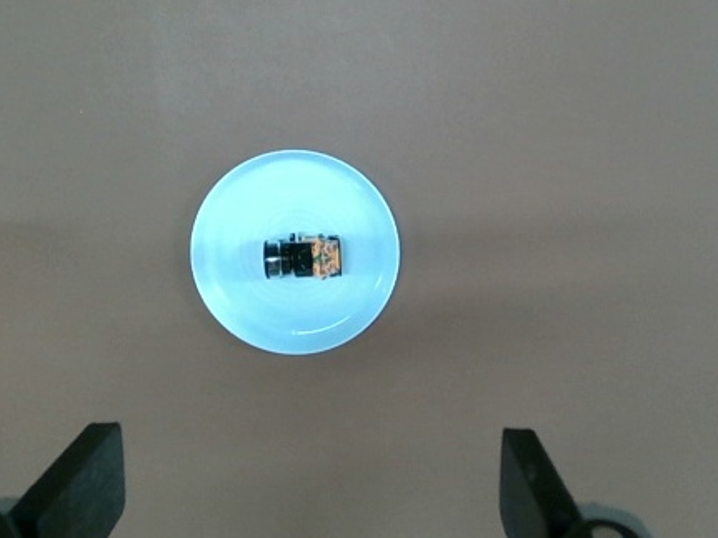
jaw tips to the light blue plate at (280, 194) forward along the approach axis:
42.0 centimeters.
lateral correction for the light blue plate:
Left.
TCP vertical move in camera frame for the light blue plate:
Up.
